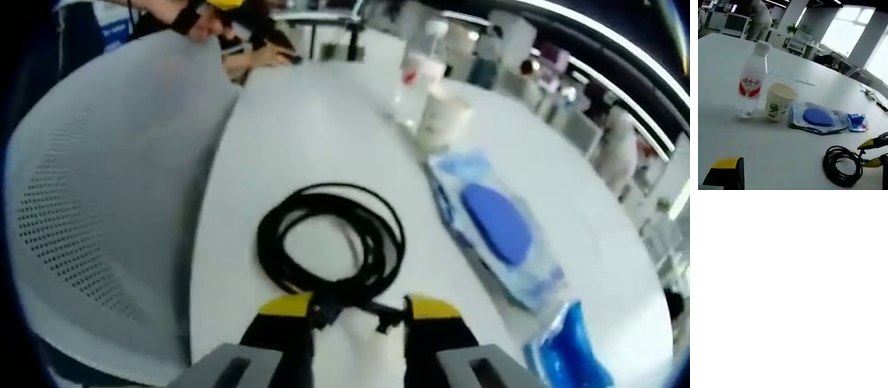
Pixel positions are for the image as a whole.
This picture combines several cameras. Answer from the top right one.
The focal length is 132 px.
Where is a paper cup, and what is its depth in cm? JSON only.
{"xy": [779, 101], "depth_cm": 29.1}
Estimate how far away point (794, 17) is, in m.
4.628
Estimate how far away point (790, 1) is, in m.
4.135
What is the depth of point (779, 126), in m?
0.320
